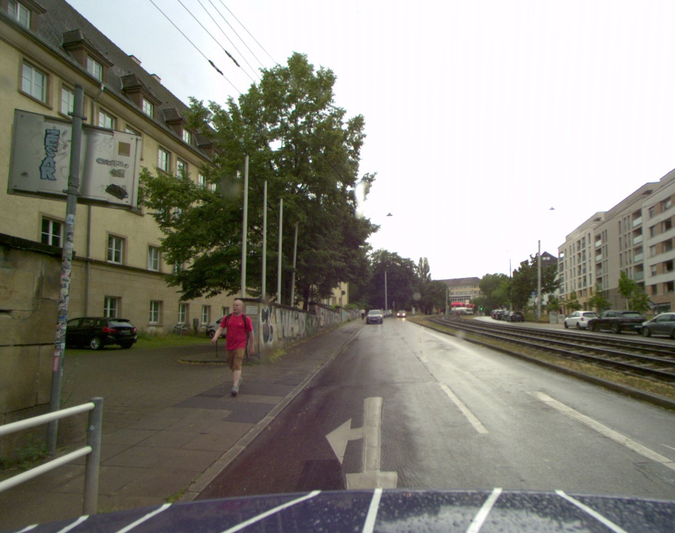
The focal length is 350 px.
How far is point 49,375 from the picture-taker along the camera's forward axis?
3.79m

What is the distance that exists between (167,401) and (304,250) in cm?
1284

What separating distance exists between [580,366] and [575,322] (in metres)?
22.9

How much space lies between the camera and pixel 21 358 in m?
3.73

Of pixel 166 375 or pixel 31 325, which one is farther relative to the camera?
pixel 166 375

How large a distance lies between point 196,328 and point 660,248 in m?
59.8

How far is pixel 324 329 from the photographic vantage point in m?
22.3

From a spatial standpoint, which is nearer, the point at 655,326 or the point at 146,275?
the point at 655,326

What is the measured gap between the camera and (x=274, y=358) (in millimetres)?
11564

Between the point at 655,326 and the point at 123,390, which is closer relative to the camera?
the point at 123,390

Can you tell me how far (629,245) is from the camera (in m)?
54.2

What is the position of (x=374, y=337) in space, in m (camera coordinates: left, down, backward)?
(-2.26, 4.20, -20.17)

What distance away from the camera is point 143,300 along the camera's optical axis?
26033 millimetres

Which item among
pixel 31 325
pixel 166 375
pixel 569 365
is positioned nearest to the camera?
pixel 31 325

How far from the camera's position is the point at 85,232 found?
2285 centimetres

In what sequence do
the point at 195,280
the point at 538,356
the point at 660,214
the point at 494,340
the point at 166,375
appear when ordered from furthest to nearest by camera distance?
the point at 660,214, the point at 195,280, the point at 494,340, the point at 538,356, the point at 166,375

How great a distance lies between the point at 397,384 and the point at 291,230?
14.3 meters

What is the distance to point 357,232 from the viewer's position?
78.4 ft

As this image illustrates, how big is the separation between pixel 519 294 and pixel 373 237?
40.2 metres

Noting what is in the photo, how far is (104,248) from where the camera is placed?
2386 centimetres

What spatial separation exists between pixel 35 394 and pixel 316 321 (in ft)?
53.1

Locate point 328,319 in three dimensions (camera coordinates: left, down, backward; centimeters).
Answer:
(48, 369, -2404)

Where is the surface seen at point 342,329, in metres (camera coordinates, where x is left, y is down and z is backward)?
(-0.50, 4.74, -25.92)
